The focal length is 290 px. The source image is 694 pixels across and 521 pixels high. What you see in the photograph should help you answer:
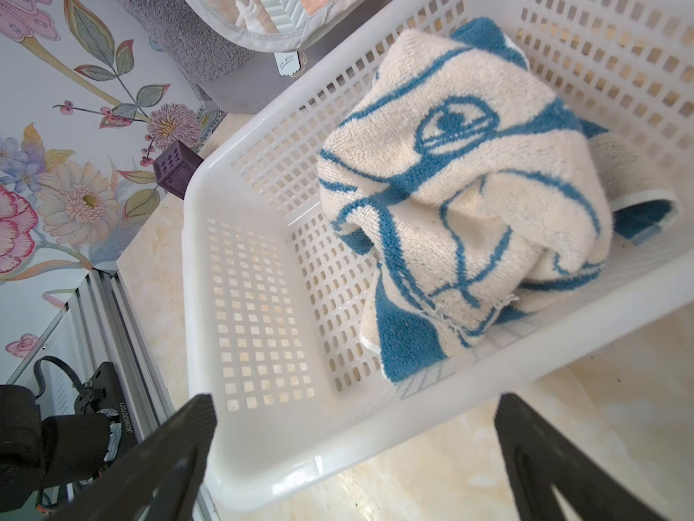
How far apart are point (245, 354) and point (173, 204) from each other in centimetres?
38.3

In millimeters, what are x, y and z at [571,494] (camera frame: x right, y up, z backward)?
(50, -49, -66)

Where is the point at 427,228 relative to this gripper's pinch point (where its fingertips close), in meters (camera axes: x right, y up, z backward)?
(0.038, 0.063, -0.050)

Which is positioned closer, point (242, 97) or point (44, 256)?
point (242, 97)

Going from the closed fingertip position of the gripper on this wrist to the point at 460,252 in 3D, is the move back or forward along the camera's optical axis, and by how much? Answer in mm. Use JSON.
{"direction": "forward", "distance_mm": 43}

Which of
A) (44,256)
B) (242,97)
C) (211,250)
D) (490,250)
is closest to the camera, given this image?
(490,250)

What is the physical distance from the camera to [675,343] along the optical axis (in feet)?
0.562

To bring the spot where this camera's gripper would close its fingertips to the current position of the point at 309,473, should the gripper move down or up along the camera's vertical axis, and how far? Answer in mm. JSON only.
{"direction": "down", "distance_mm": 47}

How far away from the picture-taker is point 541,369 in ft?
0.382

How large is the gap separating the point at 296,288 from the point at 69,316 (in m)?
0.494

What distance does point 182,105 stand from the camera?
0.529m

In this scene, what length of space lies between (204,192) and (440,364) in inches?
9.55

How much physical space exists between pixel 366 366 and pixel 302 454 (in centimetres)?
11.3

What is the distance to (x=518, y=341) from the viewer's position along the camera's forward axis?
0.125 m

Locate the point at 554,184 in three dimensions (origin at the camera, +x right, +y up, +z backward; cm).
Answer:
(9.0, 3.1, -12.3)

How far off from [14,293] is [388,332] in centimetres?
65.5

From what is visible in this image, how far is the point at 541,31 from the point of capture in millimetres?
218

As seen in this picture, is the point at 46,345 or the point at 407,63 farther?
the point at 46,345

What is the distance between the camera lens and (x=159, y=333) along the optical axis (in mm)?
401

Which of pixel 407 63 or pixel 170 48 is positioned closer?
pixel 407 63

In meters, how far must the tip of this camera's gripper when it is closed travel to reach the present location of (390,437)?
0.047

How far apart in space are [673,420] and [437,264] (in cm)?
16.3

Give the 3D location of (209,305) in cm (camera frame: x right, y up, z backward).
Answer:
(-10.4, -3.1, -22.5)

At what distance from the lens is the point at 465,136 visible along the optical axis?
0.144 metres

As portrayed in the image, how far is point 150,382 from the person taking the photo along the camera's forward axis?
0.387 meters

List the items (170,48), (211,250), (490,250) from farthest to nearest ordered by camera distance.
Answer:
(170,48)
(211,250)
(490,250)

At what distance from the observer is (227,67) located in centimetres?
41.4
